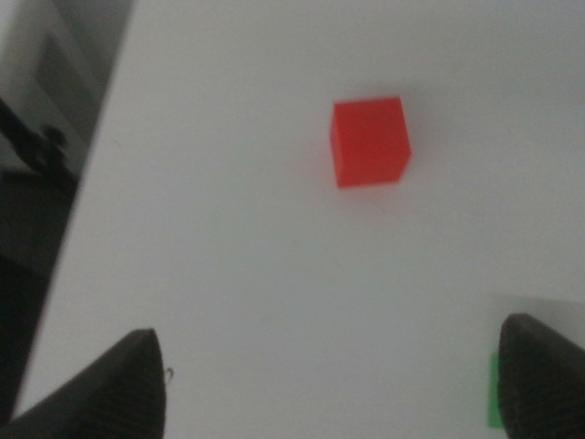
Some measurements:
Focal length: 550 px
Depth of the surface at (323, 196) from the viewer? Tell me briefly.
The depth of the surface at (323, 196) is 42.7 cm.
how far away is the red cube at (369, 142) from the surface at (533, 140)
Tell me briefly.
The Euclidean distance from the surface at (533, 140) to the red cube at (369, 142) measures 15.4 cm.
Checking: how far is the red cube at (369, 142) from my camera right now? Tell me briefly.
The z-distance from the camera to the red cube at (369, 142) is 38.3 cm.
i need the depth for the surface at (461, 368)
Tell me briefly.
The camera is separated from the surface at (461, 368) by 37.8 cm.
